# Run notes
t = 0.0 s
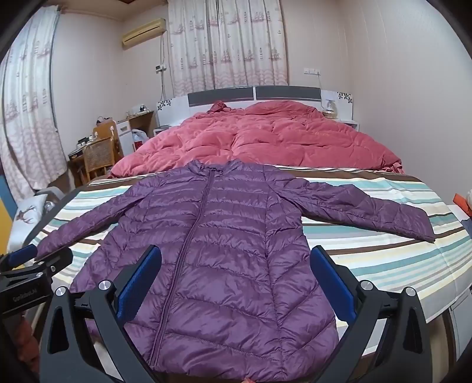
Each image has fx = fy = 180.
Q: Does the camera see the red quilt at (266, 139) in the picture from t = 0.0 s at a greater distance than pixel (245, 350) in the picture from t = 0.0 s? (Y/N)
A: Y.
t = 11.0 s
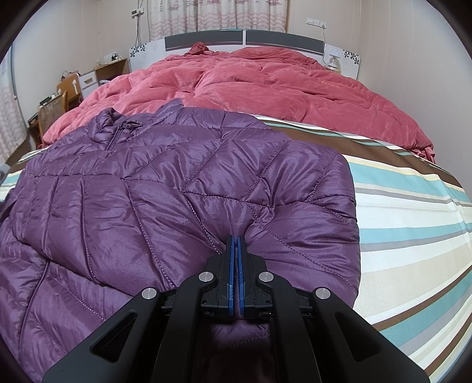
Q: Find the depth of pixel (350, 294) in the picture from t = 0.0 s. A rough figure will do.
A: About 6 cm.
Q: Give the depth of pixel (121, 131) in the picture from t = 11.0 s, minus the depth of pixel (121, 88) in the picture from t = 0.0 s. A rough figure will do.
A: -187 cm.
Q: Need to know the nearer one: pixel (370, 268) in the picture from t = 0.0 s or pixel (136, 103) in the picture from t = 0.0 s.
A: Pixel (370, 268) in the picture from t = 0.0 s.
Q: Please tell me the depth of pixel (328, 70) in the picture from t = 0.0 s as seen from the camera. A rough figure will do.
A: About 188 cm.
